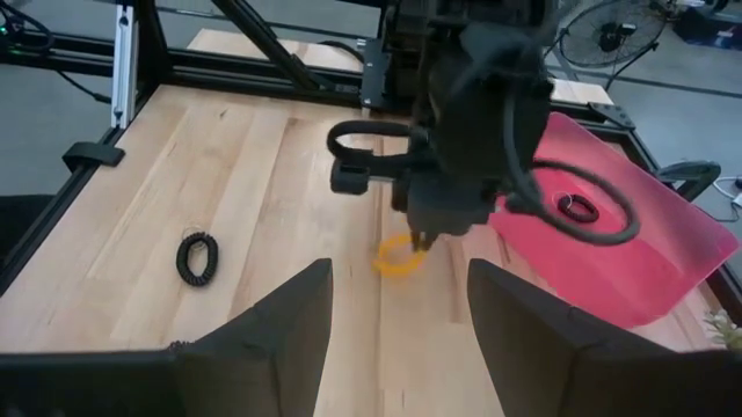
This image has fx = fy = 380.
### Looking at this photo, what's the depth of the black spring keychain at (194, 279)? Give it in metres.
0.350

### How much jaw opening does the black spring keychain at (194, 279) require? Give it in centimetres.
3.8

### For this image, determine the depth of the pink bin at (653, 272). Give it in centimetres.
44.0

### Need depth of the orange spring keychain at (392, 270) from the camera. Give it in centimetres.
39.2

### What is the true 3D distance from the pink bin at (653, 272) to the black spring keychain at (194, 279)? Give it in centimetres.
50.8

